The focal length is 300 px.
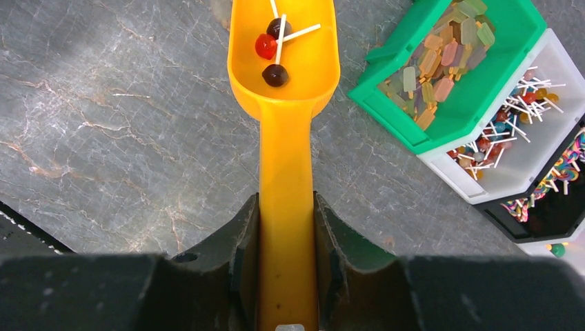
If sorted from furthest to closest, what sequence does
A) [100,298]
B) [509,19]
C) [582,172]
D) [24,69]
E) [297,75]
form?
[582,172], [509,19], [24,69], [297,75], [100,298]

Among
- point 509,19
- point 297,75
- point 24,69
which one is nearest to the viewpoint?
point 297,75

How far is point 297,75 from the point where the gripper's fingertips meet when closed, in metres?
0.073

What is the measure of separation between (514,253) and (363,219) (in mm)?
301

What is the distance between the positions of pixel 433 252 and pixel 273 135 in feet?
1.343

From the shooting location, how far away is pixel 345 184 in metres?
0.378

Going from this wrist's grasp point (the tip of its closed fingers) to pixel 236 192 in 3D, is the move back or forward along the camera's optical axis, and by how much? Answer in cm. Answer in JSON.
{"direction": "forward", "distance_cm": 19.4}

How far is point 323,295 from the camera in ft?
0.278

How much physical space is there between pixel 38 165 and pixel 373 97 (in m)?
0.340

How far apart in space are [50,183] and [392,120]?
0.361 meters

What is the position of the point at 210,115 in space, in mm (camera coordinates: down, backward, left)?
(-54, -317, 86)

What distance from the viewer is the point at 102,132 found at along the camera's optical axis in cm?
29.4

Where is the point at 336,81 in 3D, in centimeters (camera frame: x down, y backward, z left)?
(-4.2, -14.8, -2.3)

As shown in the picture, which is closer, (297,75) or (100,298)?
(100,298)

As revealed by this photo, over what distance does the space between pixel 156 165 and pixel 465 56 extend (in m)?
0.373

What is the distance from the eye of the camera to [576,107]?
1.162 feet

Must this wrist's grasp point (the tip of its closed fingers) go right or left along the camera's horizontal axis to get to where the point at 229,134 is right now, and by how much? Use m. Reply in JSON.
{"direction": "left", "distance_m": 0.066}

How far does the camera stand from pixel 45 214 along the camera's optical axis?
0.971 ft

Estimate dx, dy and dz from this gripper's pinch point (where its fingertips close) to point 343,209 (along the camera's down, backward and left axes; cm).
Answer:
(3.8, -23.6, -7.0)

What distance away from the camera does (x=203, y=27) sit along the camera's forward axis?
29.7 centimetres

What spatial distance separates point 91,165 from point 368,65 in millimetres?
318

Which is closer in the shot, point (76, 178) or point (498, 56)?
point (76, 178)

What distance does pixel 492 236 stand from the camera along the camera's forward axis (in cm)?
47.0

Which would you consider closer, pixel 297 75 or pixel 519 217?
pixel 297 75

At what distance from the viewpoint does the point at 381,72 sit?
288 mm

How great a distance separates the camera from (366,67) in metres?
0.350

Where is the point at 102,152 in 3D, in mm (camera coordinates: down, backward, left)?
(-14, -298, 190)
